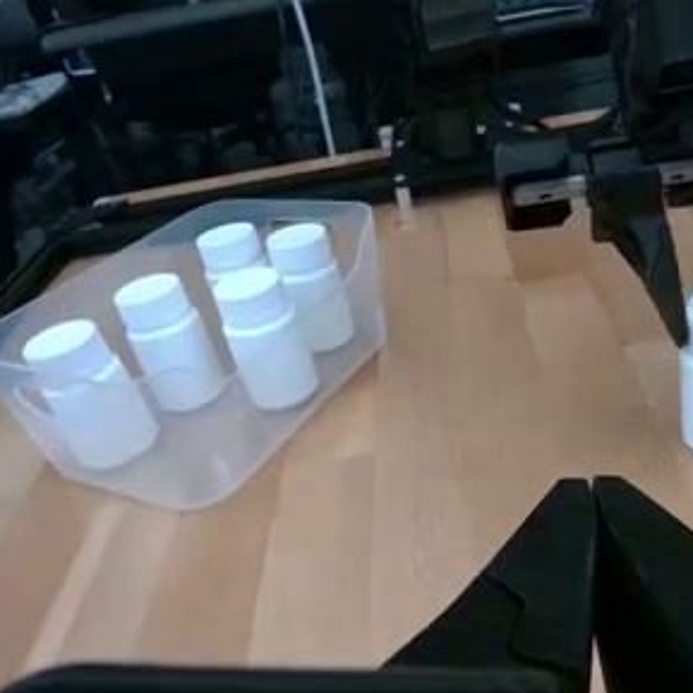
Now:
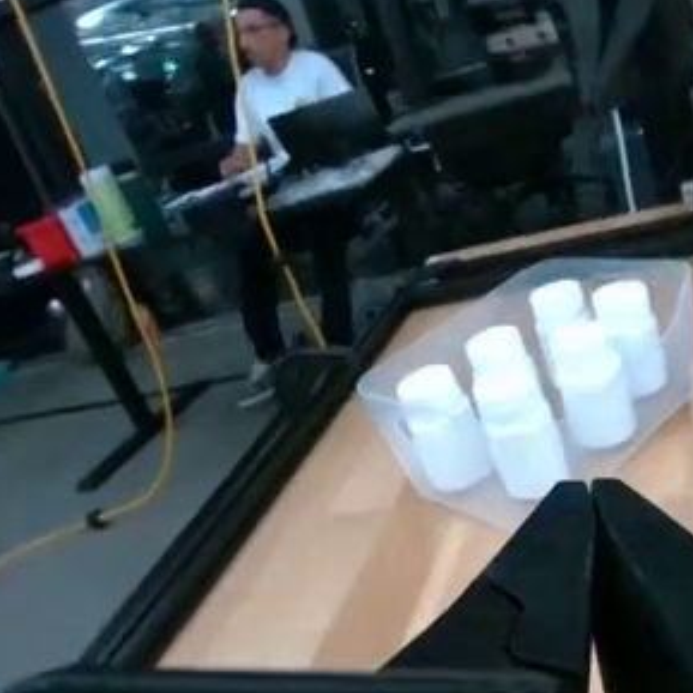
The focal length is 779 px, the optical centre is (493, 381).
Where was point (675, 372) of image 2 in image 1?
[361, 323]
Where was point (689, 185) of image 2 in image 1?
[386, 130]
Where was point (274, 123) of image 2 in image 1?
out of view
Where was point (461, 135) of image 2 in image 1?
[135, 61]
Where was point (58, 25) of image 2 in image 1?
out of view
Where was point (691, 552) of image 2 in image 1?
on the gripper
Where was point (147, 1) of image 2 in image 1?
out of view
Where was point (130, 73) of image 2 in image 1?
out of view
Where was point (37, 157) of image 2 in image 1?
out of view
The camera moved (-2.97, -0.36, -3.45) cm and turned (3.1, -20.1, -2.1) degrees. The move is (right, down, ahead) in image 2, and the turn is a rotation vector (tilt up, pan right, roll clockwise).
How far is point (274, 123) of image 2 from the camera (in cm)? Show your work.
Same point in image 1: out of view, so can't triangulate
Depth by eye: about 242.5 cm
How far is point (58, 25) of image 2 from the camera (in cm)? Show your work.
Same point in image 1: out of view, so can't triangulate
Depth by eye: about 361.4 cm
